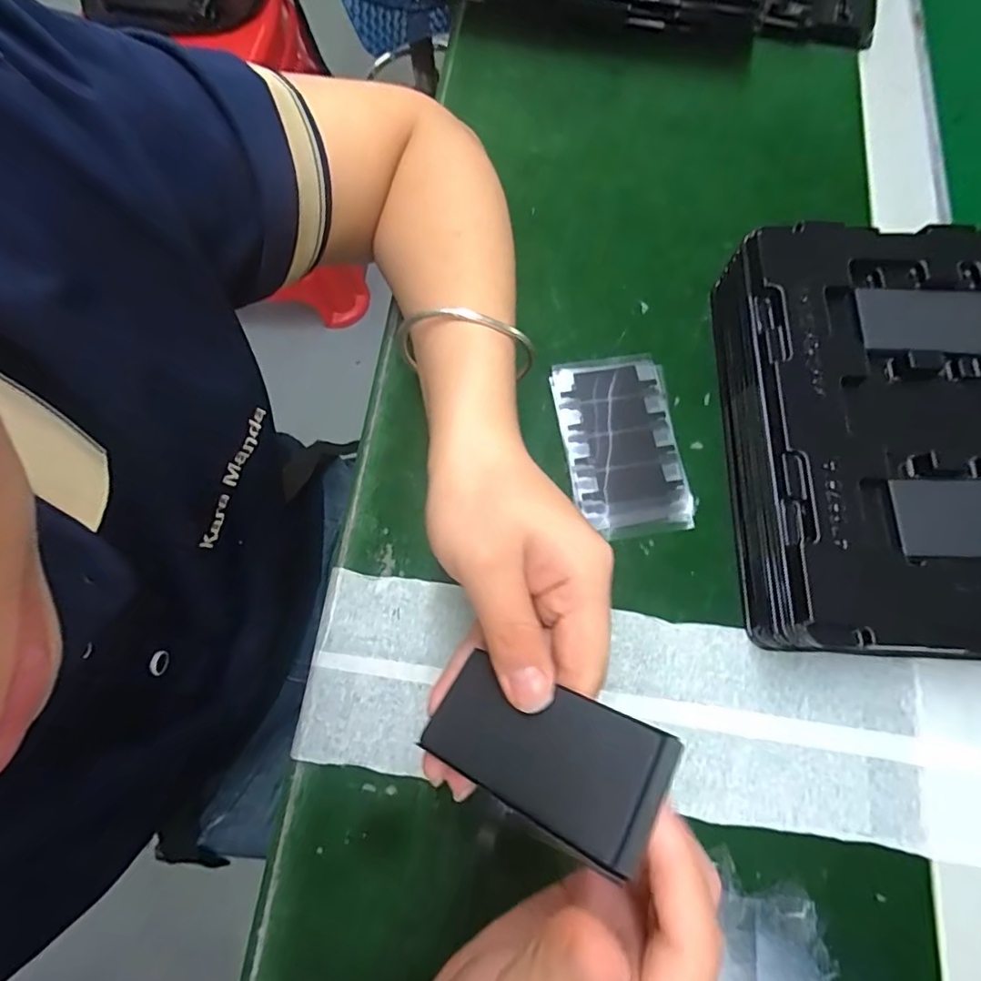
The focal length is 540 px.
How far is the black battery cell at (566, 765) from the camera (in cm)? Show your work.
Opposite edges: (432, 714), (657, 815)
Actual size ≈ 7.7 cm
Apparent size = √((657 - 432)² + (815 - 714)²) = 247 px
Distance from the camera = focal length × actual size / apparent size = 540 × 7.7 / 247 = 16.8 cm
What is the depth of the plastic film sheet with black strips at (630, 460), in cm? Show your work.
Opposite edges: (604, 360), (640, 535)
Actual size ≈ 10.2 cm
Apparent size = √((640 - 604)² + (535 - 360)²) = 179 px
Distance from the camera = focal length × actual size / apparent size = 540 × 10.2 / 179 = 30.8 cm
